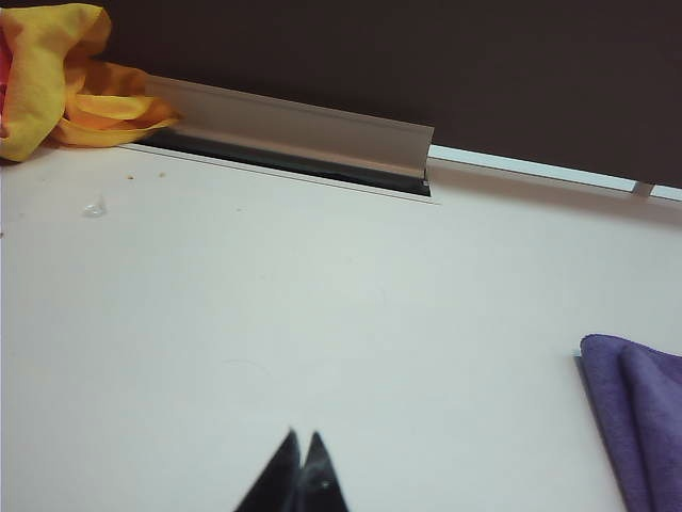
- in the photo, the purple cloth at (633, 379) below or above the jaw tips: above
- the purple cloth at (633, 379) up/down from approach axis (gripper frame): 5 in down
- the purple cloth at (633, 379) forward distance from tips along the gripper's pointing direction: 7 in
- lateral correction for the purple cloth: right
